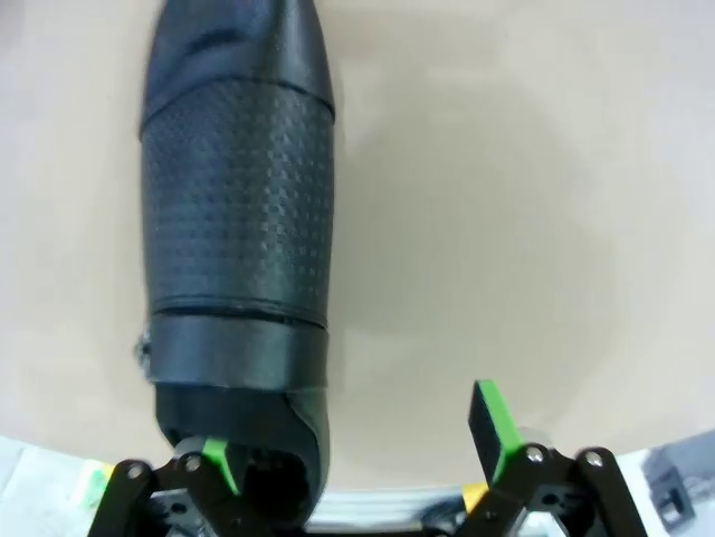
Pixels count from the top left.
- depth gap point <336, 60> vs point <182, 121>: 3.1 cm
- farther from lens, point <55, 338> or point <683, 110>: point <55, 338>
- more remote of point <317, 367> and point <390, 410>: point <390, 410>
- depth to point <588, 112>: 16.5 cm
